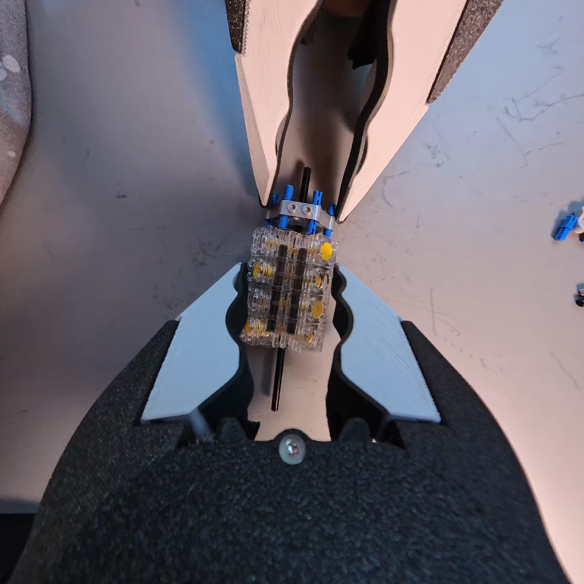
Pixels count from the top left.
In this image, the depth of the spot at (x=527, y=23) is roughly 15.3 centimeters.
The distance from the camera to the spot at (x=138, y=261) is 16.1 centimeters.
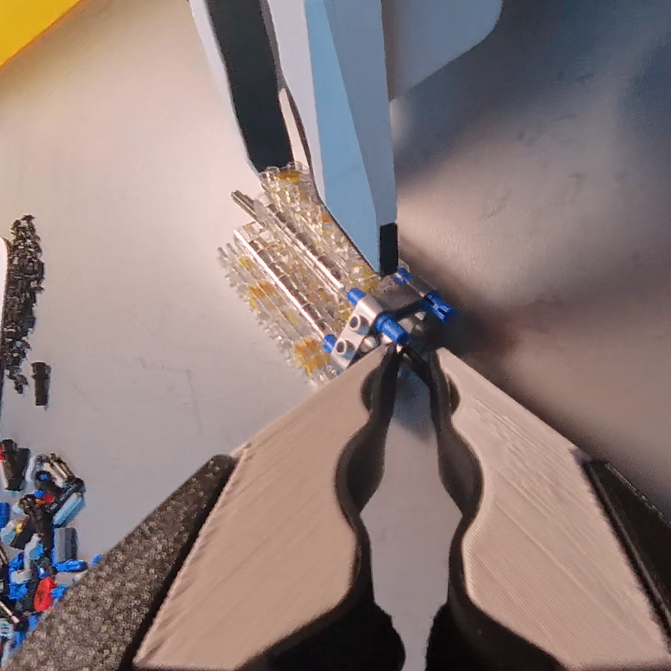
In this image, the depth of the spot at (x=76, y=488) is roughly 28.3 centimeters.
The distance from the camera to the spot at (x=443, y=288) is 16.9 centimeters.
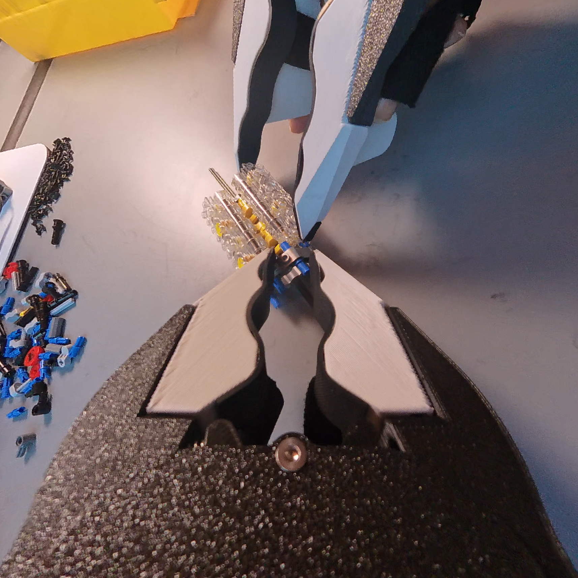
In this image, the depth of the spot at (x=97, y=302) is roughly 22.4 centimeters.
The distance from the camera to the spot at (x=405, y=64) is 10.4 centimeters.
